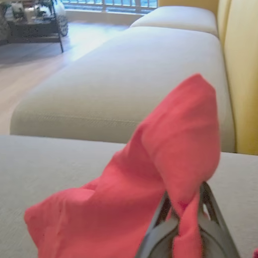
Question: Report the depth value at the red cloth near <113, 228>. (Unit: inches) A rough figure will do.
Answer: 5 inches

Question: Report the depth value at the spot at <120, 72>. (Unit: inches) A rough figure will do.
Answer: 32 inches

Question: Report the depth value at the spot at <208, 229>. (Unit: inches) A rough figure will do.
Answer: 3 inches

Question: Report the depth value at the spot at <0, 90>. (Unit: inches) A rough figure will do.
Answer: 68 inches

